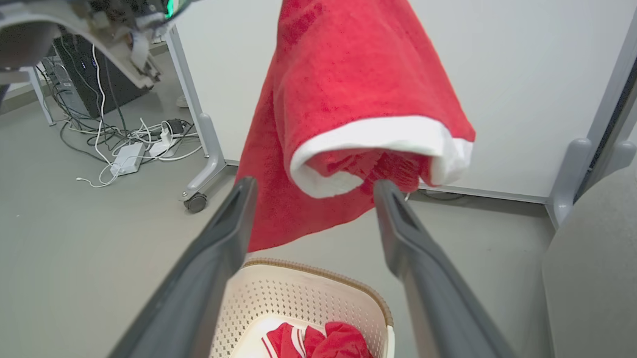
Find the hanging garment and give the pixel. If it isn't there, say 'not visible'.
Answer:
column 352, row 88
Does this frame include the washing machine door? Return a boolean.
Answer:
False
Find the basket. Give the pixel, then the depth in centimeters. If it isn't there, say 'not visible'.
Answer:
column 308, row 307, 54.7 centimeters
